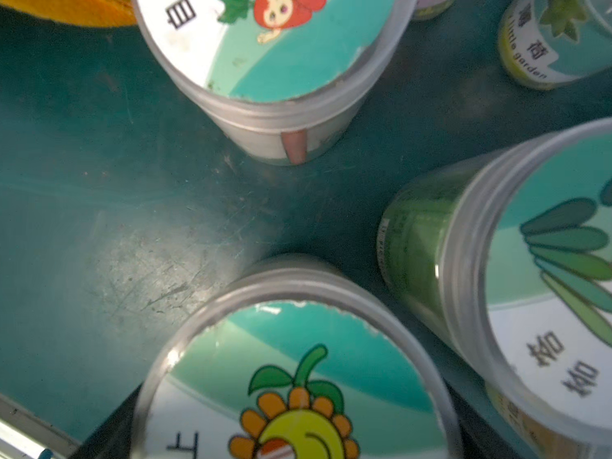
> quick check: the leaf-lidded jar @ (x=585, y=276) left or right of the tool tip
right
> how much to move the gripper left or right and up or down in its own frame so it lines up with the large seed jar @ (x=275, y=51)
left by 0.5 cm, up by 9.6 cm
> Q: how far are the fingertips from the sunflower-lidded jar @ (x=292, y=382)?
3.9 cm
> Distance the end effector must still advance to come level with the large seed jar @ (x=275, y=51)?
2.7 cm
